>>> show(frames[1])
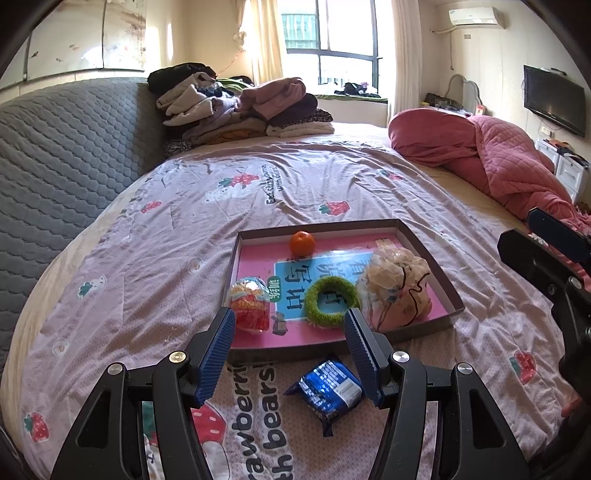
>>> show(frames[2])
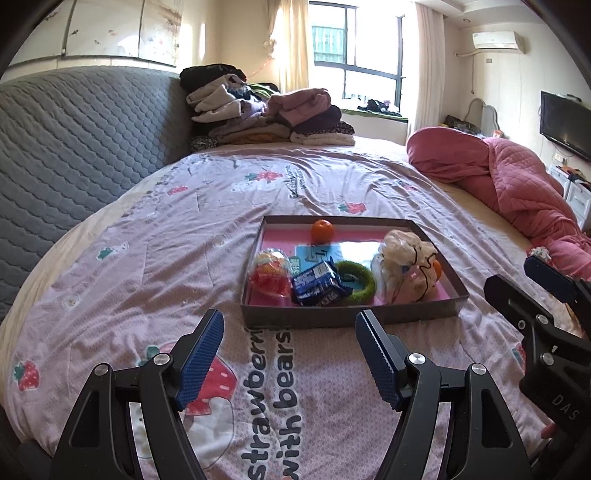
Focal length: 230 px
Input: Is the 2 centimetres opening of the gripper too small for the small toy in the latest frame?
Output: Yes.
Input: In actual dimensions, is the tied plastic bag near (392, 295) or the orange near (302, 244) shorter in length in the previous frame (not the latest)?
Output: The orange.
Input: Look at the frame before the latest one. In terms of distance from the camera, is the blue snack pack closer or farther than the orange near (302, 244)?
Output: Closer.
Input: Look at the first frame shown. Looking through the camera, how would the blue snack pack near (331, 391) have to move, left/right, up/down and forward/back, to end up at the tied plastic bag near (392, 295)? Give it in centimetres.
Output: 7.5 centimetres right, 7.8 centimetres up, 5.3 centimetres forward.
